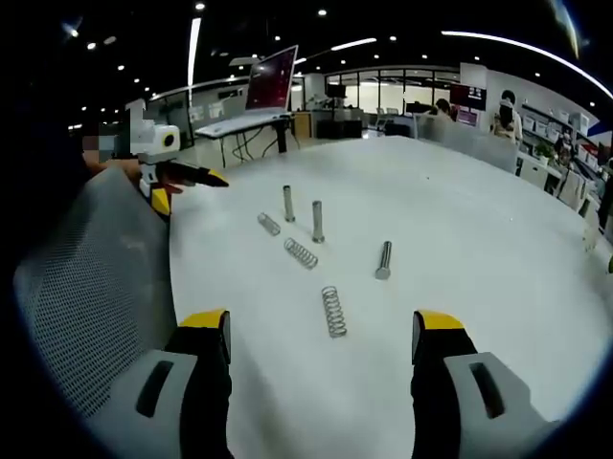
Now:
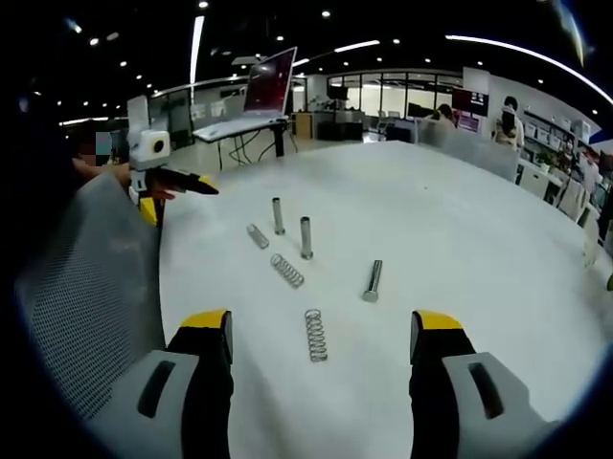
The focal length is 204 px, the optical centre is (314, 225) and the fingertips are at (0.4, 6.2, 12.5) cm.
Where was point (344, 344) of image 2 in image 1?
[358, 322]
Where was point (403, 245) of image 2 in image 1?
[410, 229]
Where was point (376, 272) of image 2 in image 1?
[386, 252]
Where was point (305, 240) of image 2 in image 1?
[316, 224]
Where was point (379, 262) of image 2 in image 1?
[389, 243]
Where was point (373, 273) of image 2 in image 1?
[383, 253]
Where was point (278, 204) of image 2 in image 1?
[288, 192]
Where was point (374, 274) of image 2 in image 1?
[384, 254]
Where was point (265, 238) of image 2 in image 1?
[277, 225]
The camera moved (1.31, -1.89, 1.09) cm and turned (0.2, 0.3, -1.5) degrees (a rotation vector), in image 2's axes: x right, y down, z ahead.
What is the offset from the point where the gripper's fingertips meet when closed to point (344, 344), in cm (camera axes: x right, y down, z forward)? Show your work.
Match in image 1: (358, 322)
Lens distortion: too large to triangulate
Depth ≈ 16.3 cm
Right of the camera ≈ 2.7 cm
Down from the camera ≈ 11.0 cm
Offset = (right, down, depth) − fingertips = (2.7, 11.0, 16.3) − (0.4, 6.2, 12.5) = (2.3, 4.8, 3.8) cm
Would closing now pinch that exact spot? no
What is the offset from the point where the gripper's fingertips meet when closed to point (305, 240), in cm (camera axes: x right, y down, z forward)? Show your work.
Match in image 1: (316, 224)
Lens distortion: small
Corrected for the turn = (316, 224) rotated by (-0.2, -0.3, 1.5) degrees = (315, 225)
Parallax in y = 225 − 240 = -15 px
Pixels from centre = 225 − 225 = 0 px
Depth = (focal length × move down − pixels from centre × move ahead) ÷ parallax = (204 × (-1.89) − 0 × 1.09) ÷ (-15) = (-385.56 − 0) ÷ (-15) = -385.56 ÷ (-15) = 25.7 cm
Right of the camera = (x − centre x) × depth ÷ focal length = (305 − 314) × 25.7 ÷ 204 = -1.1 cm
Down from the camera = (y − centre y) × depth ÷ focal length = (240 − 225) × 25.7 ÷ 204 = 1.9 cm
Offset = (right, down, depth) − fingertips = (-1.1, 1.9, 25.7) − (0.4, 6.2, 12.5) = (-1.5, -4.3, 13.2) cm
Would closing now pinch that exact spot? no
